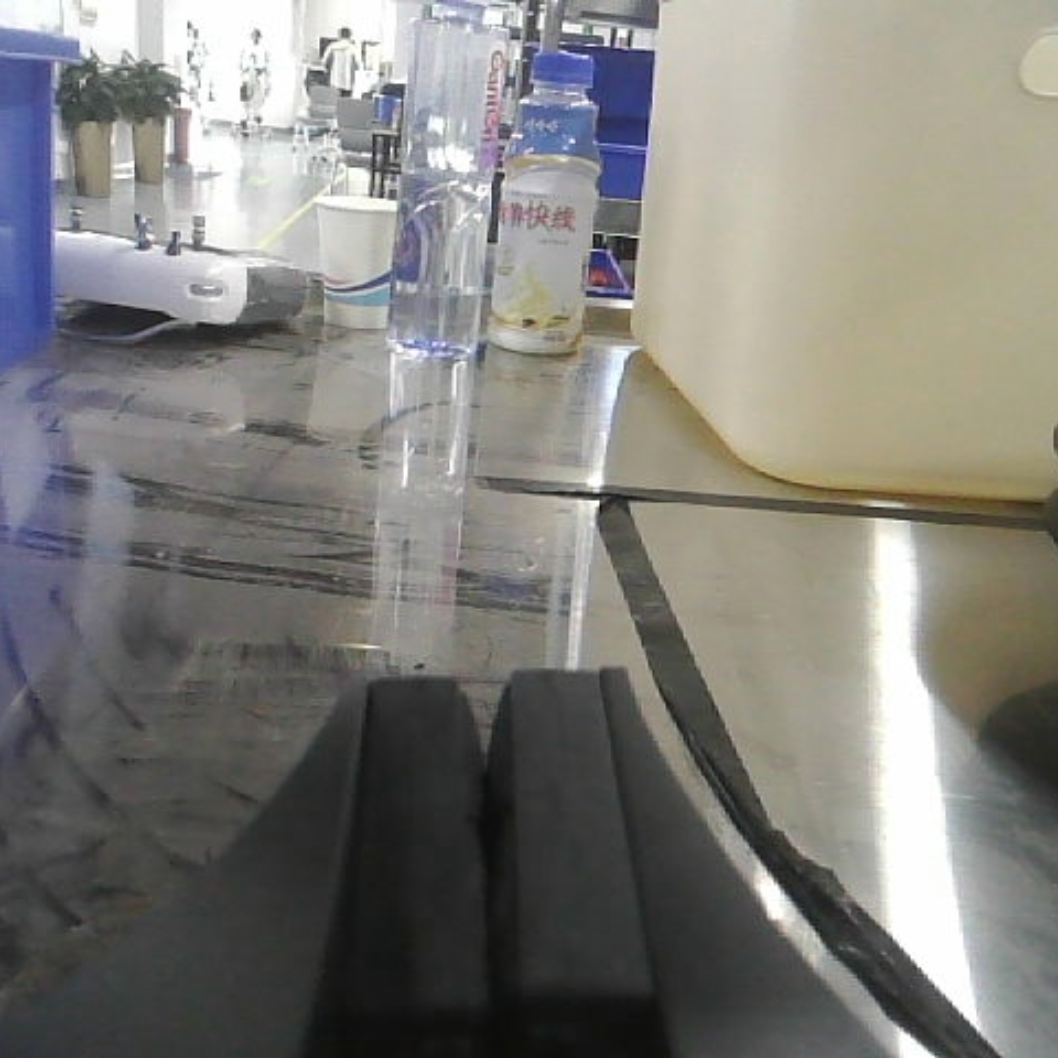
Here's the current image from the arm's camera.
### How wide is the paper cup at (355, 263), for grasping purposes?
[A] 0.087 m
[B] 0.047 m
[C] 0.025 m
[B] 0.047 m

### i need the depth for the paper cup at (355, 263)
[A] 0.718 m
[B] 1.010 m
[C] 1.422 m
[A] 0.718 m

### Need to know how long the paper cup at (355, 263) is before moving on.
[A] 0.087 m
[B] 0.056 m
[A] 0.087 m

